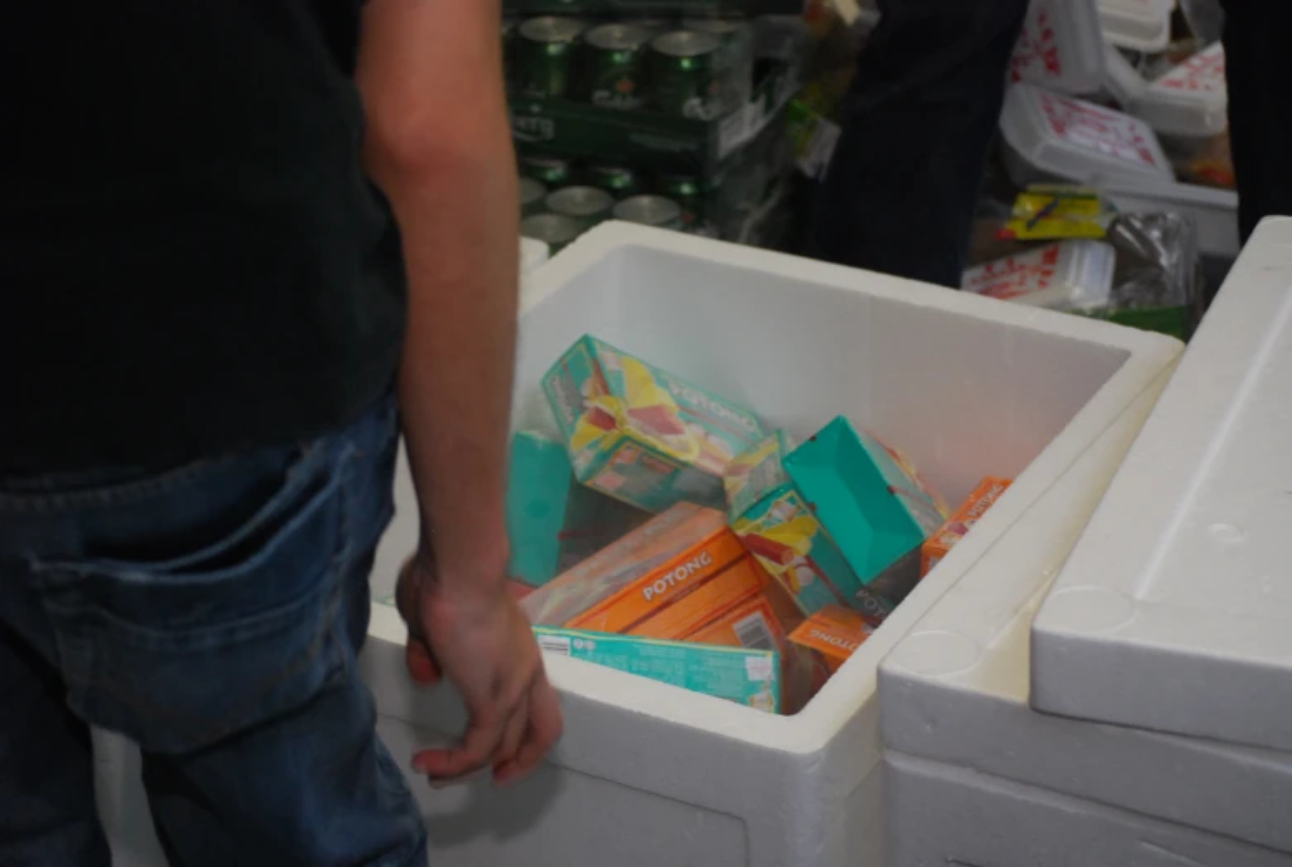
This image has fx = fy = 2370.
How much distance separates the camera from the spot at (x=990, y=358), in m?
about 1.836 metres
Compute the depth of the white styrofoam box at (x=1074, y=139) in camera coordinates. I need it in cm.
about 261.0 centimetres
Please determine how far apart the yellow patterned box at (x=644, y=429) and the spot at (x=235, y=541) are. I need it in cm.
about 63.8 centimetres
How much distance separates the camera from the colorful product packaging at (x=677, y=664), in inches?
about 63.4 inches
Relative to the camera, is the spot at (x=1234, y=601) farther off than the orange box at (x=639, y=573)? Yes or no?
no
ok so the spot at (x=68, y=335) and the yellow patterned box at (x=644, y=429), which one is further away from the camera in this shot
the yellow patterned box at (x=644, y=429)
